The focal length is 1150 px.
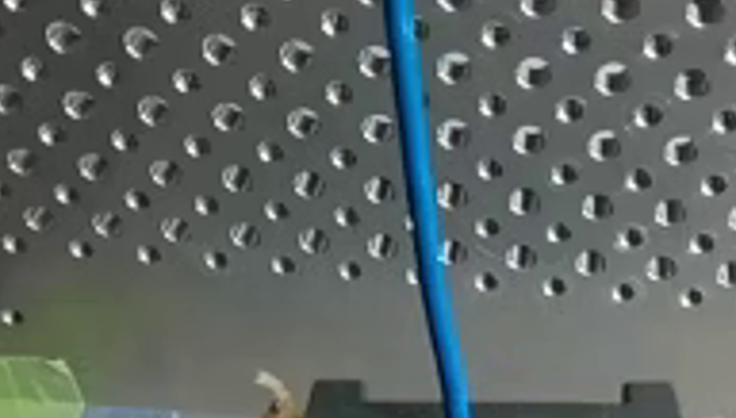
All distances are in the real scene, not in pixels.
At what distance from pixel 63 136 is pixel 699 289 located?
0.184 meters

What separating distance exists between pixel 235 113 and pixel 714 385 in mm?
166

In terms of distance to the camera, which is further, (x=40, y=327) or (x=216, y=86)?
(x=40, y=327)

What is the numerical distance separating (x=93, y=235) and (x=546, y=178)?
13.5 cm

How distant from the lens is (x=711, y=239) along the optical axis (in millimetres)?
316

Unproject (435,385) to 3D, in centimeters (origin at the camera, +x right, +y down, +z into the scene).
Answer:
(2.1, 5.6, 36.5)

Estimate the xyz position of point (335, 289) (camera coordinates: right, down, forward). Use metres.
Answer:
(-0.010, 0.024, 0.347)

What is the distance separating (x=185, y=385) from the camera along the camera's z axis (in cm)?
38.3

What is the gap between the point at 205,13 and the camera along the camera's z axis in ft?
0.977

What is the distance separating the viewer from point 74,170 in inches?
13.19

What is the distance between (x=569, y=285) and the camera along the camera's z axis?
1.089 feet

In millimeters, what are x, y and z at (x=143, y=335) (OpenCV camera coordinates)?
(-70, 40, 372)

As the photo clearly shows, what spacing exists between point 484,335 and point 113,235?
0.374ft

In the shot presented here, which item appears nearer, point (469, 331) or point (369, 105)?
point (369, 105)

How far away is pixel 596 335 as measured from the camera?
34.2 centimetres

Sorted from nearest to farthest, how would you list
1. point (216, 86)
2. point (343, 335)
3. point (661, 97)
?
point (661, 97), point (216, 86), point (343, 335)

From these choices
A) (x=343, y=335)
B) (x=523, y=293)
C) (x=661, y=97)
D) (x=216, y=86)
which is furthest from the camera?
(x=343, y=335)

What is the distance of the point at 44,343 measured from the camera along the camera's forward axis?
0.380 meters

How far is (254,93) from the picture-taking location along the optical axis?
310 mm

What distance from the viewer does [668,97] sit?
0.950ft

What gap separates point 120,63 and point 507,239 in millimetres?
114

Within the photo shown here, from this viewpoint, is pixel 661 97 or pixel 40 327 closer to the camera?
pixel 661 97
